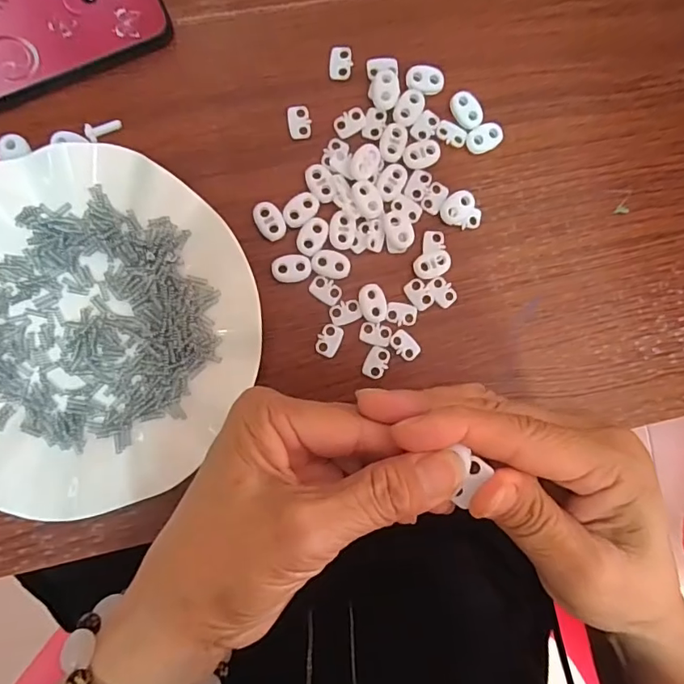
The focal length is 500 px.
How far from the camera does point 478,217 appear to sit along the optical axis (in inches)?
11.87

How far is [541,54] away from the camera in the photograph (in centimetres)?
30.9

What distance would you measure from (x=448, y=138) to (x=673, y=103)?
150 mm

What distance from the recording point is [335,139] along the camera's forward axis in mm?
296

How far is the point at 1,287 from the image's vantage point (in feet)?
0.89

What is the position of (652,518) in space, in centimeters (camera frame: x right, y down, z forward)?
(11.2, 6.4, 18.1)

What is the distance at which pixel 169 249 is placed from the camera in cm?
27.4

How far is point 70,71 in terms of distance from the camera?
0.908 ft

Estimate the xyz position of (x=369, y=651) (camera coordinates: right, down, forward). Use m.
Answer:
(0.015, 0.168, 0.271)

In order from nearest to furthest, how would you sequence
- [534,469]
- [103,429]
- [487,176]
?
1. [534,469]
2. [103,429]
3. [487,176]

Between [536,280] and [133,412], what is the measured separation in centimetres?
25.1

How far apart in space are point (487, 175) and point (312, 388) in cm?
16.8

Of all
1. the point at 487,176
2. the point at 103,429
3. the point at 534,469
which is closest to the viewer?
the point at 534,469

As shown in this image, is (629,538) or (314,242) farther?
(314,242)

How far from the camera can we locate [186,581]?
158 mm

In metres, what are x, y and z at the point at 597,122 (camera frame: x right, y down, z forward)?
(0.160, -0.138, 0.313)

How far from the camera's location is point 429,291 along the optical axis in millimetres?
299

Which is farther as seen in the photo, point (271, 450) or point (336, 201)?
point (336, 201)

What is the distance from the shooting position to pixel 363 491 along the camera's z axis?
16.6 centimetres

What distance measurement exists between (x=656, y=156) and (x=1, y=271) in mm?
395

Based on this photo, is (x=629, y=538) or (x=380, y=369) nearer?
(x=629, y=538)

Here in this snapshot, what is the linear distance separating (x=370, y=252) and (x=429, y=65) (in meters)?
0.12

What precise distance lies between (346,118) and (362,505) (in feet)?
0.75
